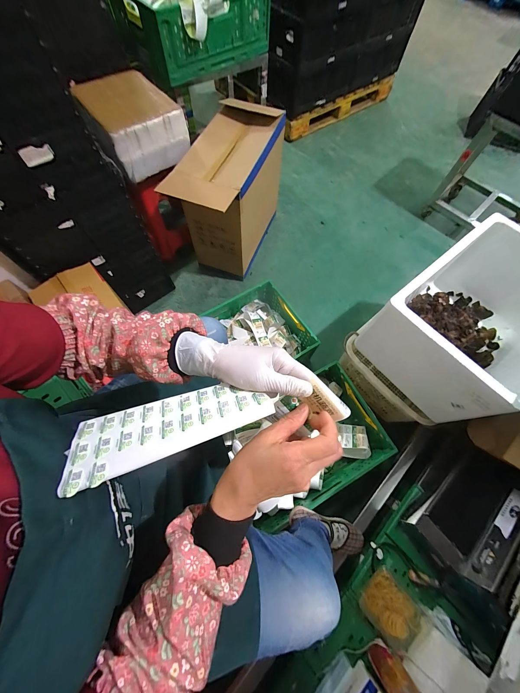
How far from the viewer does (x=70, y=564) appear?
20.5 centimetres

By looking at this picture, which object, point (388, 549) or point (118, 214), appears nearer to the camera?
point (388, 549)

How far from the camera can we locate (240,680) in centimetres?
69.1

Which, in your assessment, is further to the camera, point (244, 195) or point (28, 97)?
point (244, 195)

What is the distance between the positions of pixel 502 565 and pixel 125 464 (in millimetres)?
965

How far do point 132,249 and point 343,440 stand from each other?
1165 mm

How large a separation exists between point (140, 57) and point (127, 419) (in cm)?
182.3

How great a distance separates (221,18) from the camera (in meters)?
1.036

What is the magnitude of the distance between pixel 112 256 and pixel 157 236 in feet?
1.603

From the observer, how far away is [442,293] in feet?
3.342

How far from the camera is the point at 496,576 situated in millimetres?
619

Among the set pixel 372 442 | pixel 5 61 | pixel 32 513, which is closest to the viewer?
pixel 32 513

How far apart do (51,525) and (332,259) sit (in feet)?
4.977

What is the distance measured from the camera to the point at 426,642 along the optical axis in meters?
0.643

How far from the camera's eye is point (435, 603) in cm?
71.9

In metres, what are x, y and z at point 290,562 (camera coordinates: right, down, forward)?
(0.051, 0.365, 0.415)

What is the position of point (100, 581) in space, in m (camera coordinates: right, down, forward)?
(-0.144, 0.212, 0.222)

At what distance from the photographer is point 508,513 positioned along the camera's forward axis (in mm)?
724

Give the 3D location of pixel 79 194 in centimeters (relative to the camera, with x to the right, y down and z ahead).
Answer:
(-58.3, -49.2, 79.5)

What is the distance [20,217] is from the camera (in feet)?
2.362

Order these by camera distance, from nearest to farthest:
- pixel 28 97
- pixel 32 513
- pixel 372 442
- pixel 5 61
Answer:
pixel 32 513
pixel 5 61
pixel 28 97
pixel 372 442

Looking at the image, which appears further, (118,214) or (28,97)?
(118,214)

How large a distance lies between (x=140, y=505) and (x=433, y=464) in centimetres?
100.3
